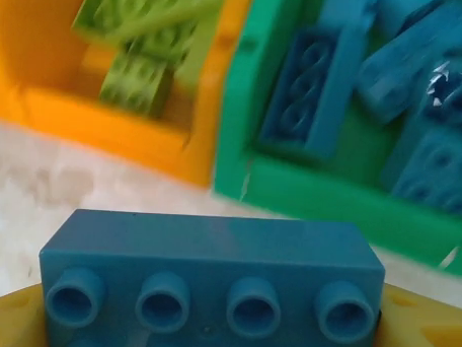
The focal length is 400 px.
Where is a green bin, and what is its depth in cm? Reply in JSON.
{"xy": [338, 200], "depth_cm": 16.6}
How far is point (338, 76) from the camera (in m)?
0.187
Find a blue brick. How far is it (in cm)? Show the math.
Location: (212, 252)
Edge pixels: (44, 301), (381, 301)
Apparent size = 381 - 44 = 337 px
Actual size ~ 6.0 cm
Distance = focal length * actual size / apparent size = 400 * 6.0 / 337 = 7.1 cm
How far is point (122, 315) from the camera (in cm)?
7.4
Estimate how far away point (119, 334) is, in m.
0.076
